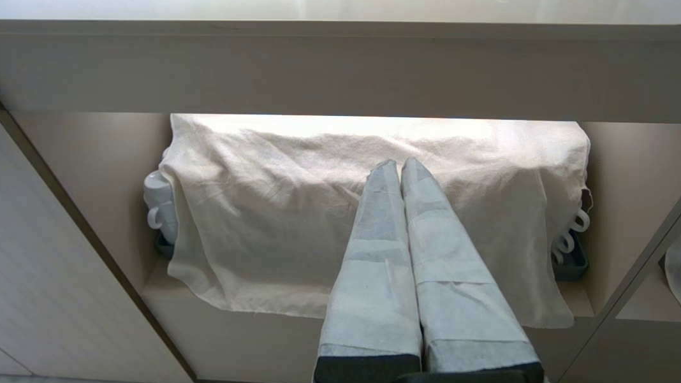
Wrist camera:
(1) Which is at a greater distance from the camera, the spot at (546,32) or the spot at (506,141)? Answer in a sentence.
Solution: Measured from the camera, the farther of the spot at (546,32) and the spot at (506,141) is the spot at (506,141).
(2) What distance is the spot at (544,43) from the camera at? Answer in a sentence.
Solution: The range from the camera to the spot at (544,43) is 0.37 metres.
(3) depth from camera for the spot at (51,185)
Answer in a sentence.
Solution: Measured from the camera, the spot at (51,185) is 0.58 metres away.
(4) closest to cam between the spot at (599,160) and the spot at (315,113)? Answer in a sentence.
Solution: Comparing how far the spot at (599,160) and the spot at (315,113) are from the camera, the nearer is the spot at (315,113).
